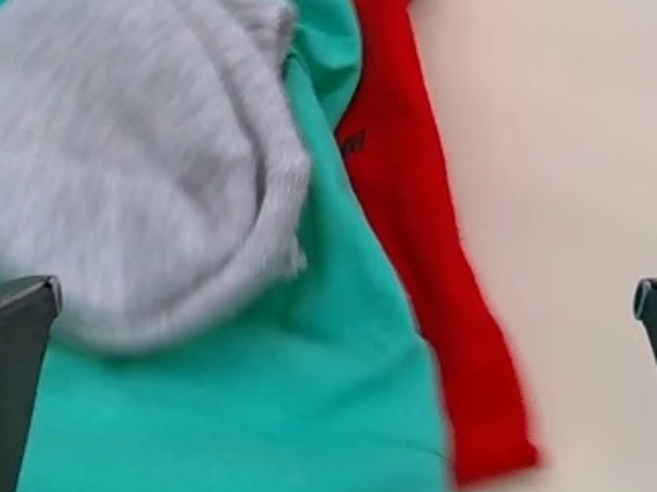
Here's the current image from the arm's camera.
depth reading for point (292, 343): 17 centimeters
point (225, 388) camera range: 17 centimeters
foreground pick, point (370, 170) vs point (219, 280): Point (219, 280)
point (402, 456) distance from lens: 16 centimeters
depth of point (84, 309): 16 centimeters
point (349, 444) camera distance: 16 centimeters
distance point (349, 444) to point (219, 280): 4 centimeters
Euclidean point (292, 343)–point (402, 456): 3 centimeters
